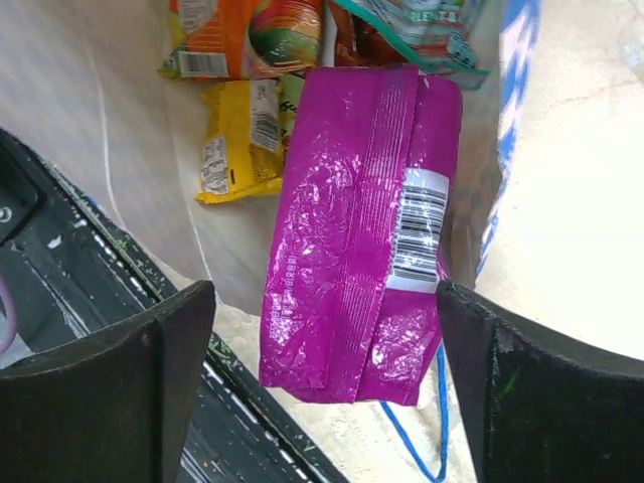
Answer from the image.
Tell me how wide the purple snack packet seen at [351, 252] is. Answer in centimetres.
about 6.5 cm
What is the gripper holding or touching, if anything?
It appears to be holding the magenta packet between its jaws.
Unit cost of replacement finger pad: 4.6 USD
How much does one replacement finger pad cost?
4.6 USD
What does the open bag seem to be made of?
Thin whitish plastic or fabric
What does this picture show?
A close view of a dark two-jawed gripper at a magenta packet with a barcode, above an open bag containing other colourful packets.
